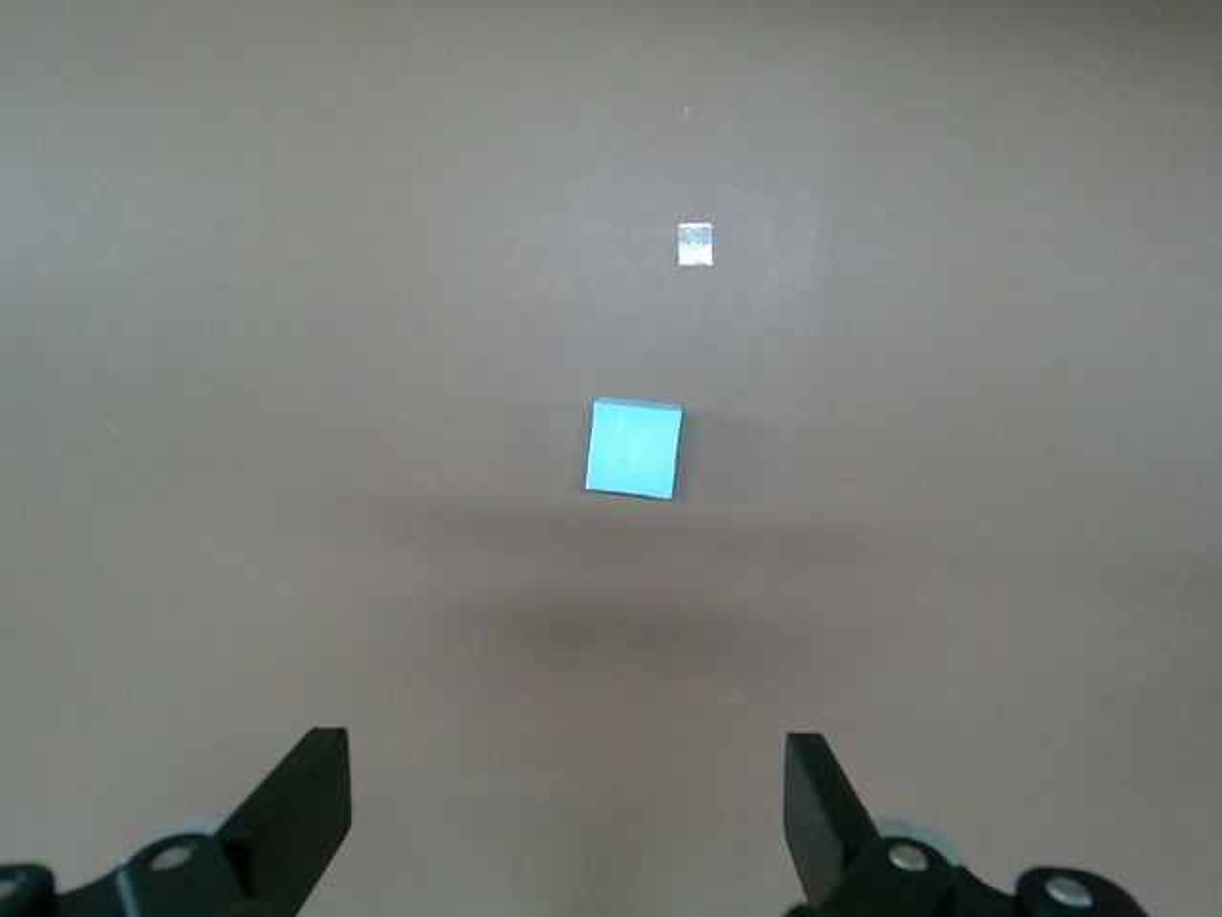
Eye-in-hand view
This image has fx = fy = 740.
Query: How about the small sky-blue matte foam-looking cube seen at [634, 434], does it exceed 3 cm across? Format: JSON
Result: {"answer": true}
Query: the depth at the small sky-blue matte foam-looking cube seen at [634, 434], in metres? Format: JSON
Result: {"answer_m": 0.508}
